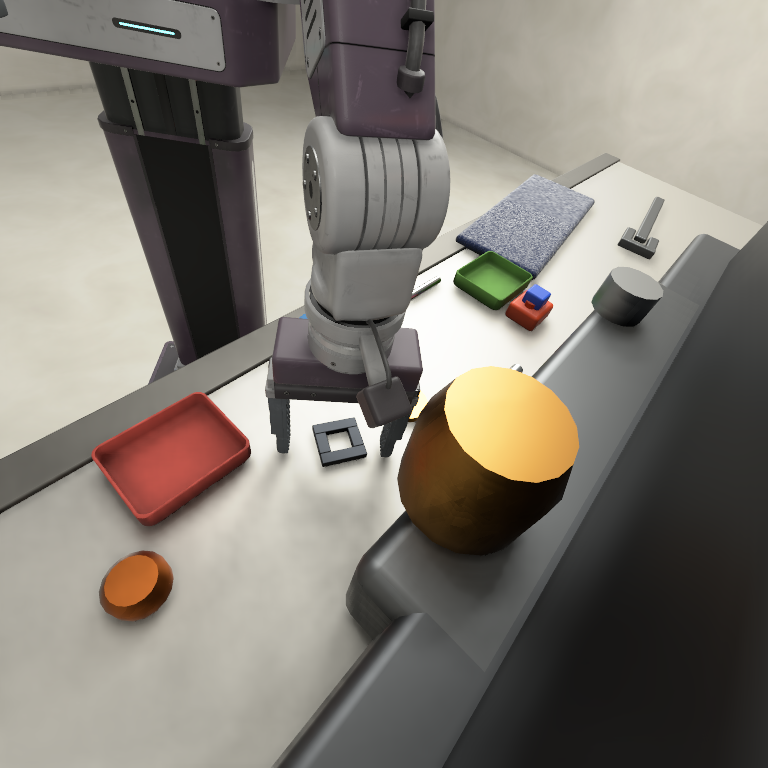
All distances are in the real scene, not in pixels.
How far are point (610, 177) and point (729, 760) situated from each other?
1.30m

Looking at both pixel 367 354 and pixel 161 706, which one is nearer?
pixel 367 354

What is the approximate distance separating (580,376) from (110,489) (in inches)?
17.91

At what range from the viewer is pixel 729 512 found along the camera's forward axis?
141 millimetres

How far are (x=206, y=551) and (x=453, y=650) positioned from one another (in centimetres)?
22.3

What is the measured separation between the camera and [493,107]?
3.42 metres

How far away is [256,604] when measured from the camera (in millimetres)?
325

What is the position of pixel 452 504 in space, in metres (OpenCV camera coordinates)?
(0.039, 0.068, 0.228)

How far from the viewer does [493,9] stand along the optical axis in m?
3.08

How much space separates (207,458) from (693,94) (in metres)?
3.65

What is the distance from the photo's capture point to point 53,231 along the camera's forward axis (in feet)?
6.12

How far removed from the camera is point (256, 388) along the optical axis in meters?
0.46

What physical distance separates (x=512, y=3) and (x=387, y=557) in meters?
4.11

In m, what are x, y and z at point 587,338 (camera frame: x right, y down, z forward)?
(0.222, -0.050, 0.438)

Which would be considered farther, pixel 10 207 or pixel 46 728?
pixel 10 207

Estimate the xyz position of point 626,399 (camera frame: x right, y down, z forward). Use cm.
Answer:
(23.4, 1.5, 38.8)

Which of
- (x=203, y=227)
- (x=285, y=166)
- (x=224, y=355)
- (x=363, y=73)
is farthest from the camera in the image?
(x=285, y=166)

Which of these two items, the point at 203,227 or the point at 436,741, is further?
the point at 203,227

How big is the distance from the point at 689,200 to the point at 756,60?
2.34 m

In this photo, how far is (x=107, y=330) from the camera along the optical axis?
155.2 centimetres

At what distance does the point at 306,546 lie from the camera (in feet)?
1.18

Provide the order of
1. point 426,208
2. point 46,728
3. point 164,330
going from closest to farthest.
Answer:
1. point 426,208
2. point 46,728
3. point 164,330

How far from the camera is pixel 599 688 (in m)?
0.13
